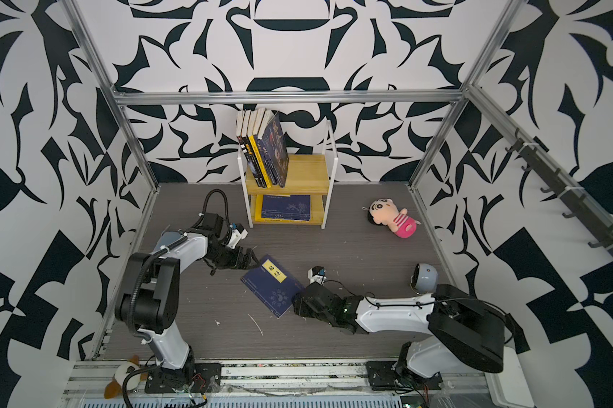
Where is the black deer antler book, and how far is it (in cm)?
(255, 163), 85.9 cm
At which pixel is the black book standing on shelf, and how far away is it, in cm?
(241, 140), 79.8 cm
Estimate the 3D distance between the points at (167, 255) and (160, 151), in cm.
75.2
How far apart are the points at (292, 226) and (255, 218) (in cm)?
14.8
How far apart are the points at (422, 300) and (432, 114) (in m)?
0.807
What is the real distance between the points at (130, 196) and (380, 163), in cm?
106.9
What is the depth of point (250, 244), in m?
1.073
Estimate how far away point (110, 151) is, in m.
0.965
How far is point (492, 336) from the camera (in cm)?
44.8
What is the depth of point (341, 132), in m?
1.097
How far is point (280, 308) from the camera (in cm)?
87.4
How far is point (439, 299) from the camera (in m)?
0.499
